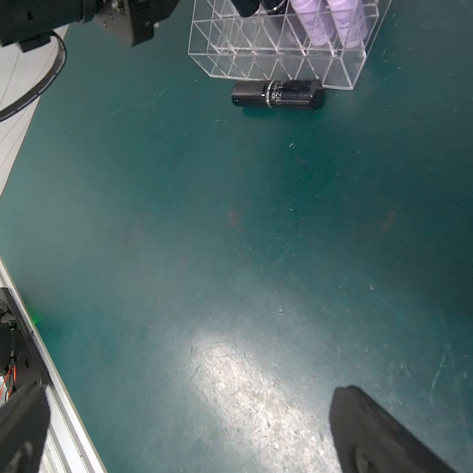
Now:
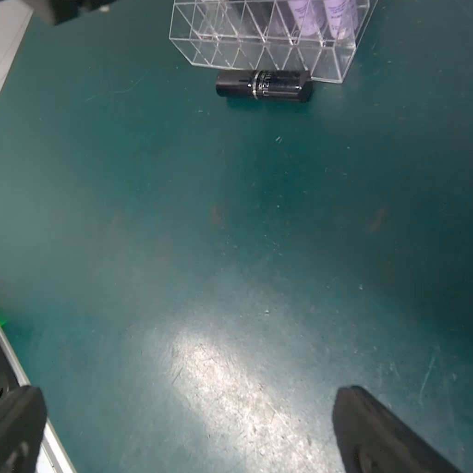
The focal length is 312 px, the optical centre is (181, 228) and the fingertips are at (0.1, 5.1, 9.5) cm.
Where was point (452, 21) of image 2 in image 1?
[462, 26]
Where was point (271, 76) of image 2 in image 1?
[283, 86]
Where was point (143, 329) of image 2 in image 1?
[164, 327]
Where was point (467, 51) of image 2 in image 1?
out of view
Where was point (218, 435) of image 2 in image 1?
[233, 429]
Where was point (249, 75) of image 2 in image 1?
[263, 85]
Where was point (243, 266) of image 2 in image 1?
[257, 267]
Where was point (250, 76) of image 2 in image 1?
[264, 87]
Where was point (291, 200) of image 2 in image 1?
[303, 203]
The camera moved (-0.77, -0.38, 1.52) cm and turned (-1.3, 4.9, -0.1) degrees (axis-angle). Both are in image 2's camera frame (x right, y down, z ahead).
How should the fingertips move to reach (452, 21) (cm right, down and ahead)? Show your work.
Same point in image 1: (462, 26)
Lens distortion: small
Without the rotation = (462, 26) rotated by (1.3, -4.9, 0.1) degrees = (421, 31)
Disparity in x = 421 - 452 = -31 px
Pixels from centre = 421 - 181 = 240 px
Depth = (focal length × move right - pixels from centre × move ahead) / disparity = (312 × (-0.77) - 240 × 1.52) / (-31) = (-240.24 - 364.8) / (-31) = -605.04 / (-31) = 19.5 cm
Right of the camera ≈ 17.0 cm
Down from the camera ≈ -12.1 cm
Offset = (right, down, depth) - fingertips = (17.0, -12.1, 19.5) - (0.1, 5.1, 9.5) = (16.9, -17.2, 10.0) cm
Is that point where the fingertips would close? no
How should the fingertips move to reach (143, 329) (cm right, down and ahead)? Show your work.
Same point in image 1: (164, 327)
Lens distortion: small
Without the rotation = (164, 327) rotated by (1.3, -4.9, 0.1) degrees = (137, 320)
Disparity in y = 320 - 329 = -9 px, too small to triangulate
Estimated depth ≈ 27.7 cm
Right of the camera ≈ -3.4 cm
Down from the camera ≈ 8.3 cm
Offset = (right, down, depth) - fingertips = (-3.4, 8.3, 27.7) - (0.1, 5.1, 9.5) = (-3.5, 3.2, 18.2) cm
Is that point where the fingertips would close? no
